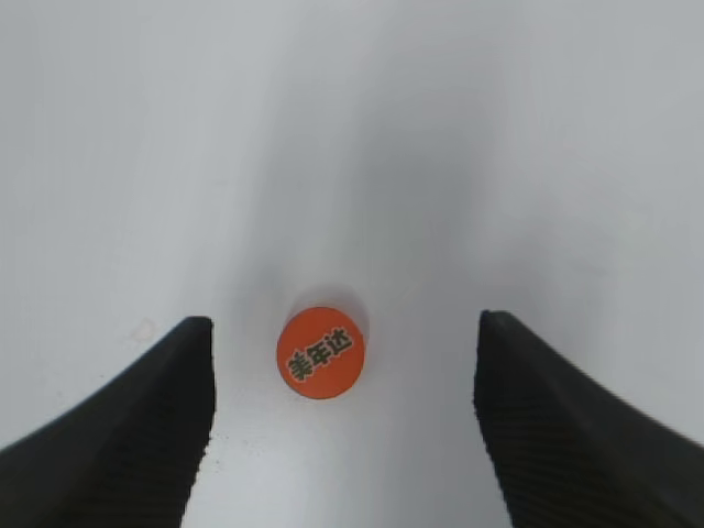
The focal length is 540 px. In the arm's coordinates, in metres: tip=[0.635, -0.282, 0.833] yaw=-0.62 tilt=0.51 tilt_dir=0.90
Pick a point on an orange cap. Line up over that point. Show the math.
Orange cap: at (321, 343)
Where the gripper would land: (342, 335)
Offset right in the picture ~ -0.007 m
Offset up in the picture ~ -0.002 m
Picture right, in the arm's axes = (cos(yaw), sin(yaw)) = (cos(-0.62), sin(-0.62)) = (0.814, -0.581)
Picture up, in the arm's axes = (-sin(yaw), cos(yaw)) = (0.581, 0.814)
Move = offset right * picture right + offset up * picture up = -0.007 * (0.814, -0.581) + (-0.002) * (0.581, 0.814) = (-0.007, 0.002) m
New position = tip + move = (0.635, -0.282) + (-0.007, 0.002) = (0.628, -0.280) m
Distance to move = sqrt((-0.007)**2 + 0.002**2) = 0.007 m
Lined up before the move (within 0.02 m)? 0.007 < 0.02, so yes
